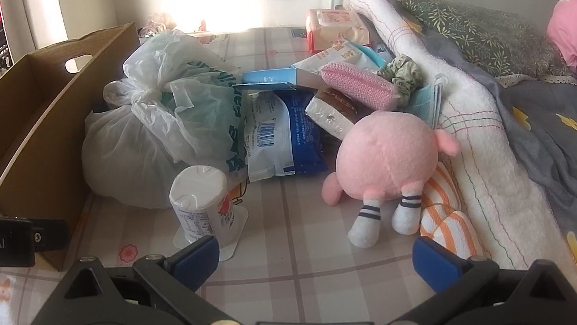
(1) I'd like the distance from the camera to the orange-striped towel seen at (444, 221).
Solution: 24.2 centimeters
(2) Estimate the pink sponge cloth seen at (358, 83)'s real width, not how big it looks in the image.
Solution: 3.5 centimeters
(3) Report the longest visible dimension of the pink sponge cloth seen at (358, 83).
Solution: 8.7 centimeters
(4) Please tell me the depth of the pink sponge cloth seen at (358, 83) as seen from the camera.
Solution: 31.0 centimeters
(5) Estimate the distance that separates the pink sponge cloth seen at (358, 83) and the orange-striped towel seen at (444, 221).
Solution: 16.4 centimeters
